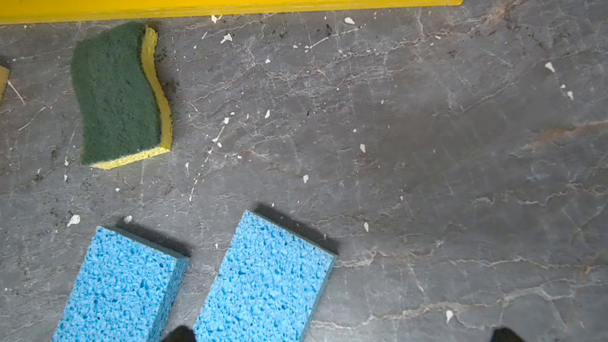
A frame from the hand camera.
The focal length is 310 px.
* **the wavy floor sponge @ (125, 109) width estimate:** 3 in
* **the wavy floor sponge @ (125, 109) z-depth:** 10 in
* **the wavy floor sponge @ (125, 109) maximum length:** 4 in
